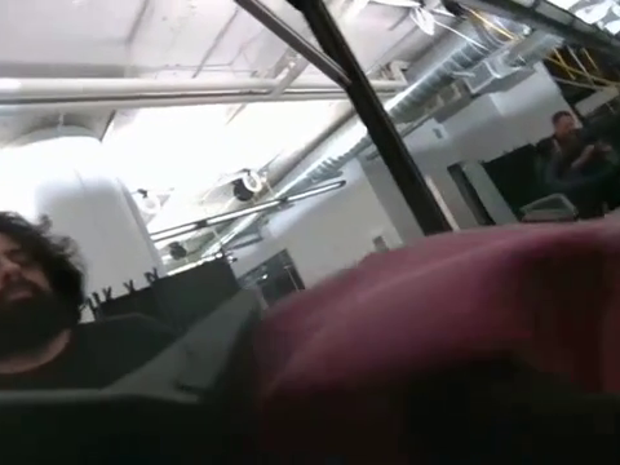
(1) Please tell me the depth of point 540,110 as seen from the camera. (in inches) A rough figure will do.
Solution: Roughly 187 inches.
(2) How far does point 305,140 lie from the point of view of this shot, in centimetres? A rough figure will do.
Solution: I'd estimate 491 centimetres.
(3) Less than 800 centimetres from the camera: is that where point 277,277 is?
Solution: yes
